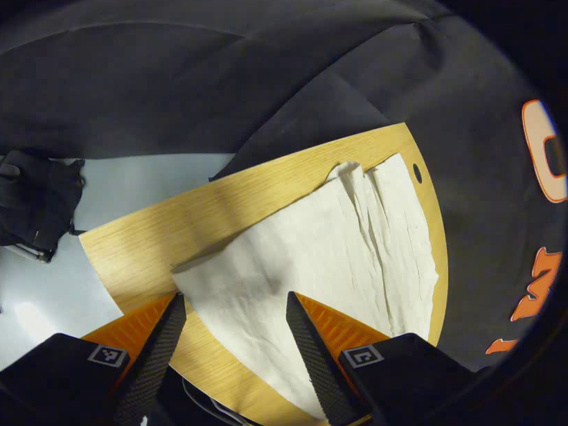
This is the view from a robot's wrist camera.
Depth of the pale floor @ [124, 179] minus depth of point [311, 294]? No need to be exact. 46 centimeters.
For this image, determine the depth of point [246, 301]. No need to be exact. 15 centimeters.
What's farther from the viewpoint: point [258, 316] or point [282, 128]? Point [282, 128].
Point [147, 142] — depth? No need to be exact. 60 centimeters.
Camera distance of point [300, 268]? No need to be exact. 19 centimeters.
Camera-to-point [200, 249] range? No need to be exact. 14 centimeters.
